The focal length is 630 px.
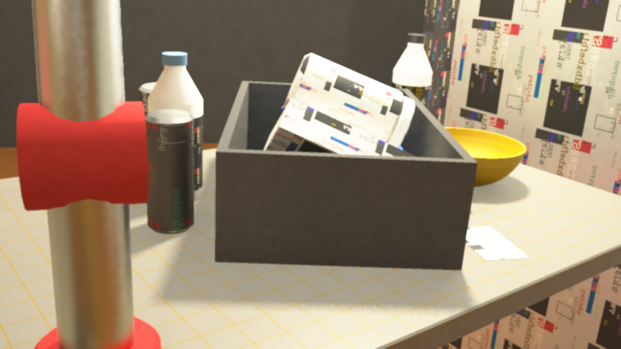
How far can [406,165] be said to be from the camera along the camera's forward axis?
0.623m

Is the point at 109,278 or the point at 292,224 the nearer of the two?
the point at 109,278

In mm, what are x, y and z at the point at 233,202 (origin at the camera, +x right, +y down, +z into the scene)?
(-77, 28, 629)

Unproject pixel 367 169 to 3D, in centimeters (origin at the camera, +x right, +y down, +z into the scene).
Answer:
(5.7, -0.5, 62.3)

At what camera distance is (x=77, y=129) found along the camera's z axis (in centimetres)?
37.2

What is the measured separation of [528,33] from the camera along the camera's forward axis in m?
1.188

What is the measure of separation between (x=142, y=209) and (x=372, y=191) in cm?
30.6

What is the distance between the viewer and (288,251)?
649 millimetres

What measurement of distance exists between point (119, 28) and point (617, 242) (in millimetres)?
636

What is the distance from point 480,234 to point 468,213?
125mm

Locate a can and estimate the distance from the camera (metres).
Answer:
[170, 170], 0.681 metres

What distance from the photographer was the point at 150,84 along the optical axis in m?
0.893

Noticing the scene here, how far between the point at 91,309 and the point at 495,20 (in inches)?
41.47

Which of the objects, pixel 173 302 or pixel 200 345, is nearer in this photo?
pixel 200 345

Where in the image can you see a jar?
(353, 99)

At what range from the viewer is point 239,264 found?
0.649m

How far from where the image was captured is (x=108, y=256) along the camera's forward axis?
0.403 meters

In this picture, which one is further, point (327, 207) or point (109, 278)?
point (327, 207)

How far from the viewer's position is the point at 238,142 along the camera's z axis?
78.6 cm

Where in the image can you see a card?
(491, 244)
